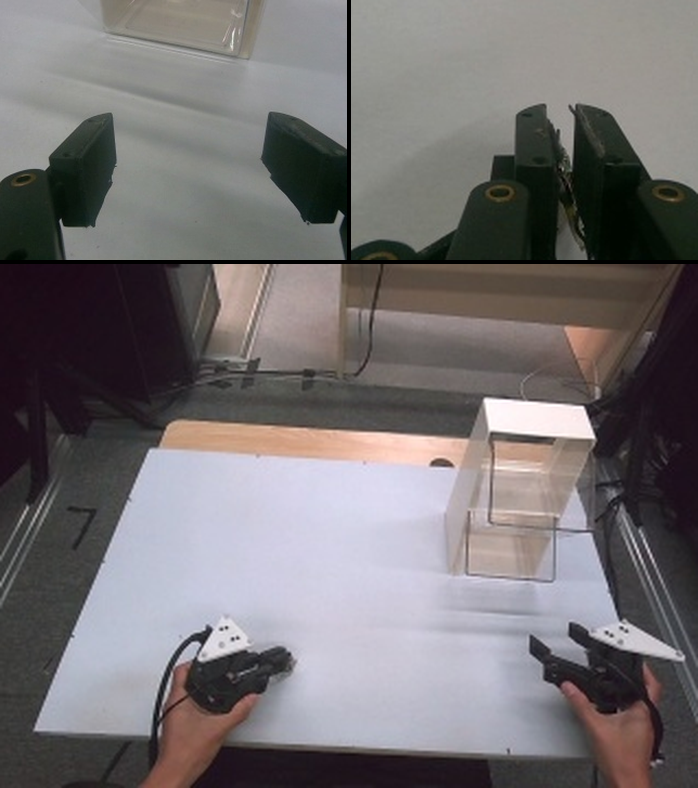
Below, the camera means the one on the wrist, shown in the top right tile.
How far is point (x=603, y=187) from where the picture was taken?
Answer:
7.8 cm
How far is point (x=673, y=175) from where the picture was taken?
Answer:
14.4 cm
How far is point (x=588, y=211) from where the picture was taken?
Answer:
8.6 cm
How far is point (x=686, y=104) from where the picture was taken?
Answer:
16.7 cm
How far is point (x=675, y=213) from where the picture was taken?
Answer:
6.6 cm
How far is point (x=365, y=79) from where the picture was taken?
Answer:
13.7 cm
